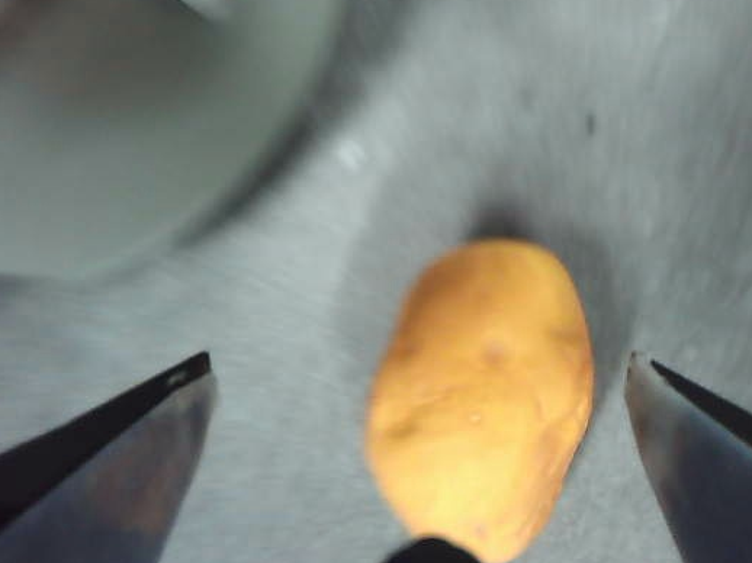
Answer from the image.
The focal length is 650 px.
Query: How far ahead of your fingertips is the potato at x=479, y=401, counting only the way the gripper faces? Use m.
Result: 0.025 m
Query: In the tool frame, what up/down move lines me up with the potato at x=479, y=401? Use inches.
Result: Down 1.0 in
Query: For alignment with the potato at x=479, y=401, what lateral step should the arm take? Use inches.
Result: Right 0.6 in
